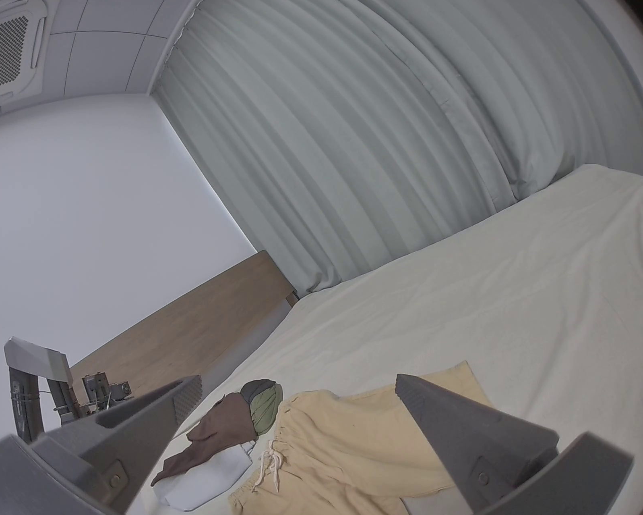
**Measured from the camera, is the spot at pixel column 409, row 231 farther than the spot at pixel column 202, row 153?**
No

**Measured from the camera, is the spot at pixel column 429, row 254 farther than the spot at pixel column 314, row 266?**
No

**Measured from the camera, is the spot at pixel column 450, row 172 farther than the spot at pixel column 313, row 125?**
No

**What depth does the camera see the spot at pixel column 308, row 321 at (centimeters)? Round it.**
Roughly 104 cm

